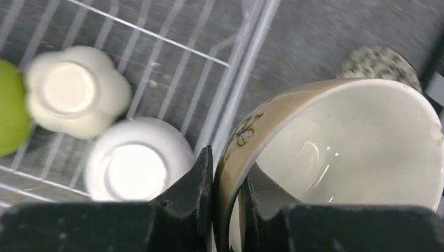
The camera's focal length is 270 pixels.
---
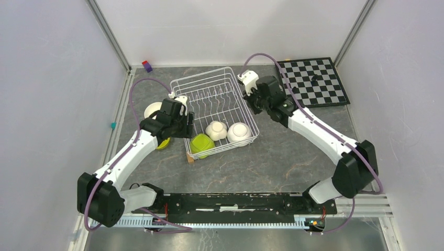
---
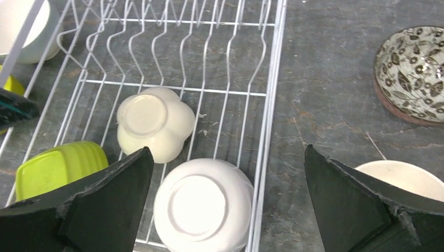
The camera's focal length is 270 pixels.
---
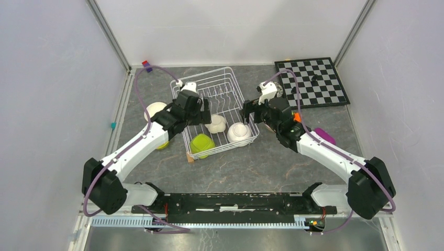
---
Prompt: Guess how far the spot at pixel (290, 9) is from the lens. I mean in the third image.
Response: Approximately 39.8 cm.

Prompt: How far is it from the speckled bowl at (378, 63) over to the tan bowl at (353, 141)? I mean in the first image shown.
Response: It comes to 22.8 cm.

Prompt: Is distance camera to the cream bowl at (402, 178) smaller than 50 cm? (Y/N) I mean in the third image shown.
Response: Y

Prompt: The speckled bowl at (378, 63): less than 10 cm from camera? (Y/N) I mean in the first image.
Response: N

